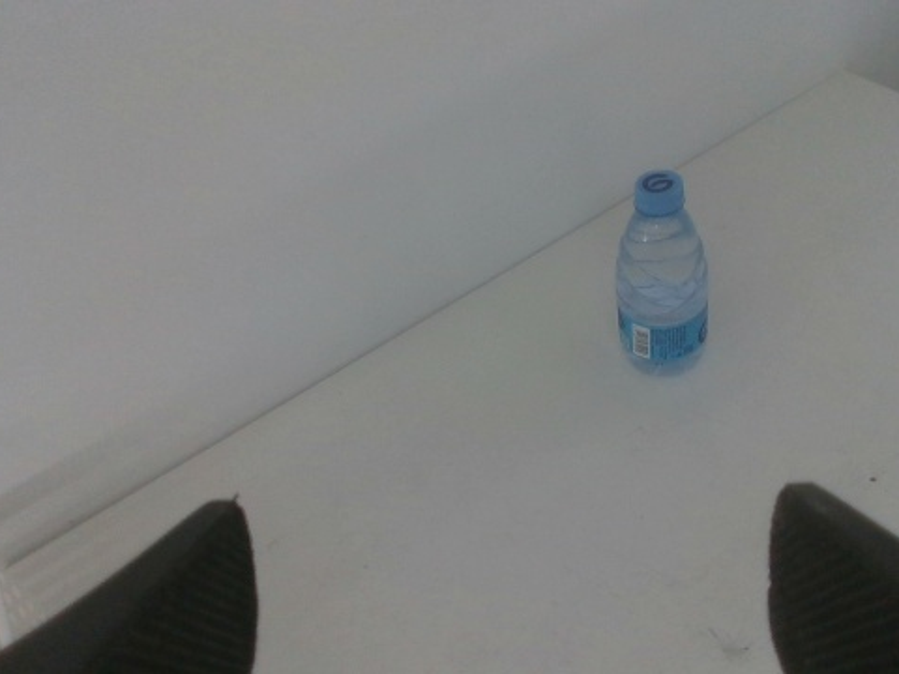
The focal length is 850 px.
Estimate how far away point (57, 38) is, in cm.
46.7
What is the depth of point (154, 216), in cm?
55.8
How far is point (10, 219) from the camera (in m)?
0.509
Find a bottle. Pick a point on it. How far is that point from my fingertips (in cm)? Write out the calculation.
Where the fingertips would meet: at (511, 557), depth ≈ 11.9 cm
Bottle: at (660, 263), depth ≈ 56.5 cm
Forward = object depth − fingertip depth = 56.5 − 11.9 = 44.6 cm
Right of the fingertips ≈ 11.4 cm
Down from the fingertips ≈ -8.0 cm
Straight-line distance = √(forward² + right² + down²) = √(44.6² + 11.4² + (-8.0)²) = 46.7 cm
